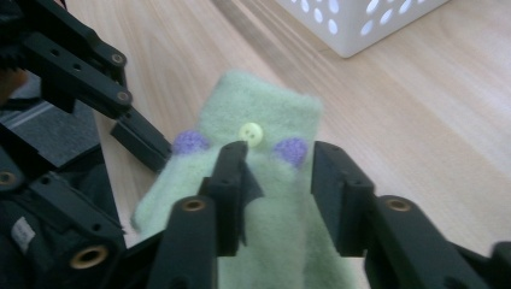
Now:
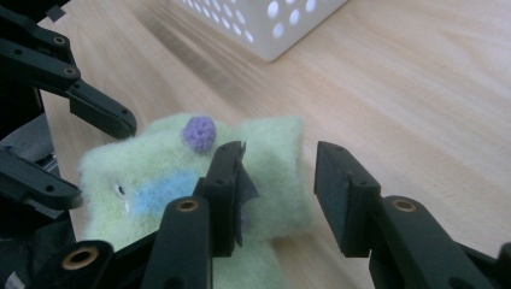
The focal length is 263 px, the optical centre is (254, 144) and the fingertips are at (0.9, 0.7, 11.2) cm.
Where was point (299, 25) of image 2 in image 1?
[385, 26]
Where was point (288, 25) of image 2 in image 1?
[377, 24]
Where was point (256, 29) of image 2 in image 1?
[346, 22]
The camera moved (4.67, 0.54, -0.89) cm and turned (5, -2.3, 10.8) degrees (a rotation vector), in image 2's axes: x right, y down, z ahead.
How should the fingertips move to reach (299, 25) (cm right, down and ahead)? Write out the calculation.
In image 1: (385, 26)
Lens distortion: small
Corrected for the turn = (385, 26) rotated by (-5, 2.3, -10.8) degrees = (371, 28)
Disparity in x = 371 - 299 = 72 px
Pixels from centre = 371 - 254 = 117 px
Depth = (focal length × move right - pixels from centre × move ahead) / disparity = (263 × 4.67 - 117 × (-0.89)) / 72 = (1228.21 - (-104.13)) / 72 = 1332.34 / 72 = 18.5 cm
Right of the camera = (x - centre x) × depth / focal length = (299 - 254) × 18.5 / 263 = 3.2 cm
Down from the camera = (y - centre y) × depth / focal length = (25 - 144) × 18.5 / 263 = -8.4 cm
Offset = (right, down, depth) - fingertips = (3.2, -8.4, 18.5) - (0.9, 0.7, 11.2) = (2.3, -9.1, 7.3) cm
Between the fingers? no
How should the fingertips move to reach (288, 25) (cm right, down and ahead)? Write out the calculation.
In image 1: (377, 24)
Lens distortion: small
Corrected for the turn = (377, 24) rotated by (-5, 2.3, -10.8) degrees = (363, 28)
Disparity in x = 363 - 288 = 75 px
Pixels from centre = 363 - 254 = 109 px
Depth = (focal length × move right - pixels from centre × move ahead) / disparity = (263 × 4.67 - 109 × (-0.89)) / 75 = (1228.21 - (-97.01)) / 75 = 1325.22 / 75 = 17.7 cm
Right of the camera = (x - centre x) × depth / focal length = (288 - 254) × 17.7 / 263 = 2.3 cm
Down from the camera = (y - centre y) × depth / focal length = (25 - 144) × 17.7 / 263 = -8.0 cm
Offset = (right, down, depth) - fingertips = (2.3, -8.0, 17.7) - (0.9, 0.7, 11.2) = (1.4, -8.7, 6.5) cm
Between the fingers? no
